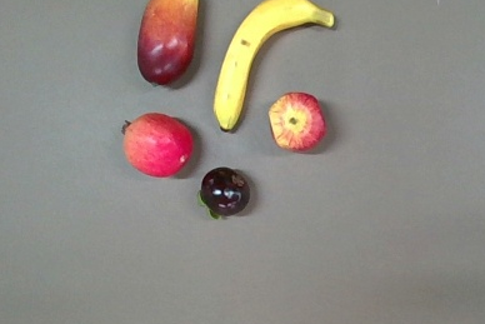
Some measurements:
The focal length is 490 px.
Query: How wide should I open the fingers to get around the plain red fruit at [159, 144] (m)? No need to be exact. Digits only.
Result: 0.08
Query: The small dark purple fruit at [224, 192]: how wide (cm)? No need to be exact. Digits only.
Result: 6
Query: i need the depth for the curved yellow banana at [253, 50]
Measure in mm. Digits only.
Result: 577
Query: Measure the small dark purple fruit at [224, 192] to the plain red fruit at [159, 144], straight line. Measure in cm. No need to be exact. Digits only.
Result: 9
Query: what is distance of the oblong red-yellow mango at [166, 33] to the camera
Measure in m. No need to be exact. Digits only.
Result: 0.56
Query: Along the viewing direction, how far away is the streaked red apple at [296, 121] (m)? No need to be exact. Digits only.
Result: 0.56
